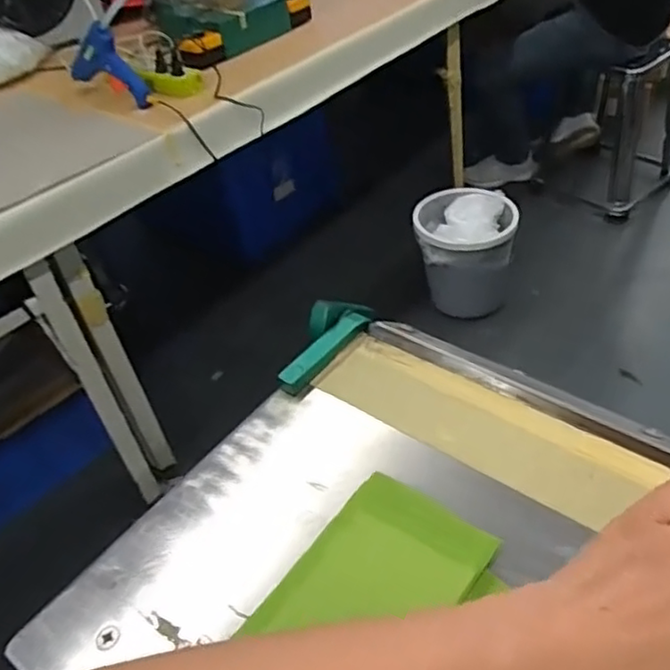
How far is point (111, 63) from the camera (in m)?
1.21
